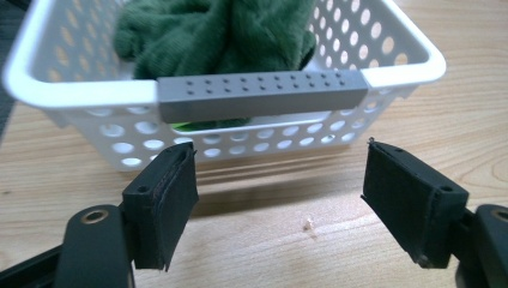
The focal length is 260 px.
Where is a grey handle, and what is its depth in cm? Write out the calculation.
Location: (264, 94)
Opposite edges: (158, 100), (367, 89)
Size in pixels = √((367 − 158)² + (100 − 89)²) = 209 px
Real size ≈ 7.9 cm
Distance from the camera = focal length × real size ÷ size in pixels = 260 × 7.9 ÷ 209 = 9.8 cm
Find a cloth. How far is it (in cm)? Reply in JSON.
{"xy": [222, 33], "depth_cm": 13.9}
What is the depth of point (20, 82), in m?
0.083
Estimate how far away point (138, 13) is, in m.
0.169
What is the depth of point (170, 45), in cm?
15.3
